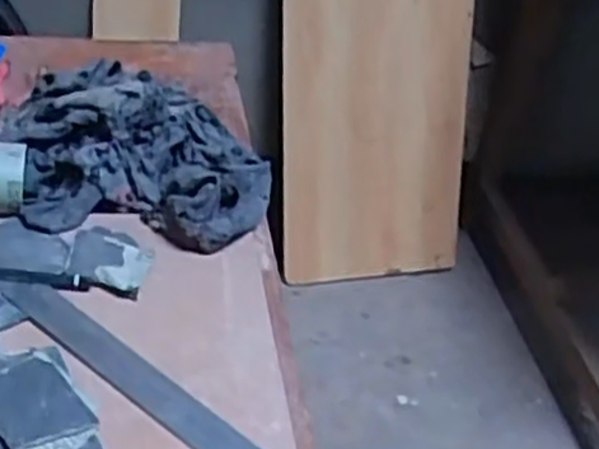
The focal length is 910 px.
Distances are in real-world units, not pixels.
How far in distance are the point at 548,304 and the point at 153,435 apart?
1.298 m

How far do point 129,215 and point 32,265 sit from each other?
0.318 ft

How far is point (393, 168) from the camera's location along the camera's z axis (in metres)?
1.892

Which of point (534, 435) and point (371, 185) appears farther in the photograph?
point (371, 185)

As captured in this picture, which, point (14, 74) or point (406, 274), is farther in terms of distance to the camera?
point (406, 274)

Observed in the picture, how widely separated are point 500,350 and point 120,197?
4.066ft

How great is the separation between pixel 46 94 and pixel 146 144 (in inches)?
4.46

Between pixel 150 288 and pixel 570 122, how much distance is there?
1.434 meters

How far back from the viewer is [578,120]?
1.884 m

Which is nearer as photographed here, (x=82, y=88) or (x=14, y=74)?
(x=82, y=88)

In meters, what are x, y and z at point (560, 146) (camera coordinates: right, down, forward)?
(0.524, -0.156, 1.933)

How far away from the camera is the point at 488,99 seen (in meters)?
1.815

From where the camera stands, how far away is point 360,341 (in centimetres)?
172.0

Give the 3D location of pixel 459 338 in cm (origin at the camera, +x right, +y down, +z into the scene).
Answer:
(30.7, 22.2, 179.8)

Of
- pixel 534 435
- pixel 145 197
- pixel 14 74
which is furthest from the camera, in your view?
pixel 534 435

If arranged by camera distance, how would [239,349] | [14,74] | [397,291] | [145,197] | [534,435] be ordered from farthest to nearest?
[397,291] → [534,435] → [14,74] → [145,197] → [239,349]

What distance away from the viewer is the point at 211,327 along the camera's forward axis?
1.996ft

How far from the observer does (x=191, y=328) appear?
604 mm

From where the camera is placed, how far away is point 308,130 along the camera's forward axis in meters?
1.783

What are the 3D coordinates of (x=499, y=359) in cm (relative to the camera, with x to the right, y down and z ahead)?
(37.5, 25.6, 176.9)

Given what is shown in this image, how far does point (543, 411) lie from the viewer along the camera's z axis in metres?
1.677

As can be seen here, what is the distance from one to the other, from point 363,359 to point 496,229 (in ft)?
1.688

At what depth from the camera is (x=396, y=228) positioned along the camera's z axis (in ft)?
6.165
